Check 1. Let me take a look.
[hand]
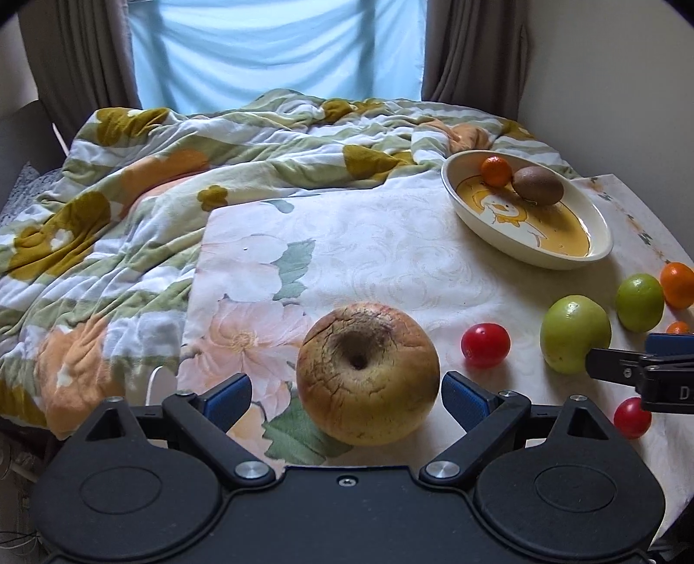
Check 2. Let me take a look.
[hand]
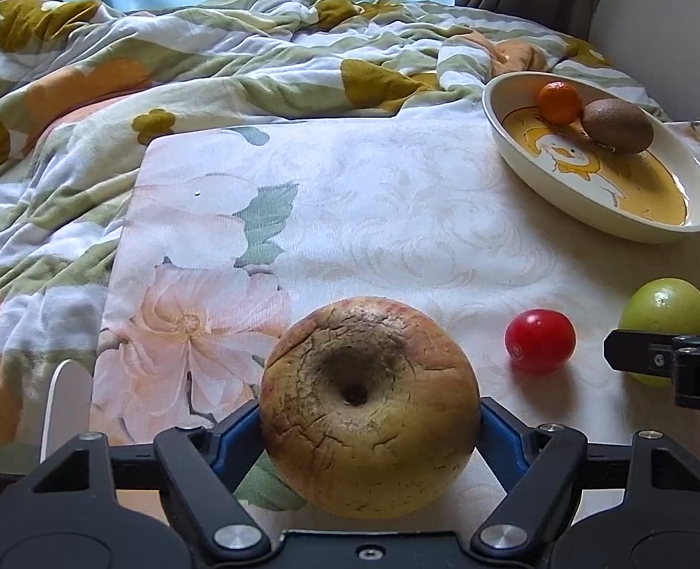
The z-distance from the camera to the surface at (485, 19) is 105 cm.
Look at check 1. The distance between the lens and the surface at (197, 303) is 23 cm.
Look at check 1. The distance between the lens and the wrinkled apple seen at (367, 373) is 14 cm.
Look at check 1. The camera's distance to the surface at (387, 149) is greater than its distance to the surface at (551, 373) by 58 cm.
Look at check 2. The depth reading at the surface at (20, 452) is 37 cm.
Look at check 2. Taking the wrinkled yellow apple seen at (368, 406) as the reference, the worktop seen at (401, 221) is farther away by 13 cm.
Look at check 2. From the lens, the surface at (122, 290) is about 20 cm away.
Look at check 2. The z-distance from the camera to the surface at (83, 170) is 53 cm.
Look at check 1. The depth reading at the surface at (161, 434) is 8 cm.
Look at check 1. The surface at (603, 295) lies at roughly 24 cm from the camera.
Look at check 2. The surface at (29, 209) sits 52 cm from the camera.
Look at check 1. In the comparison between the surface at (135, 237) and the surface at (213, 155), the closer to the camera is the surface at (135, 237).
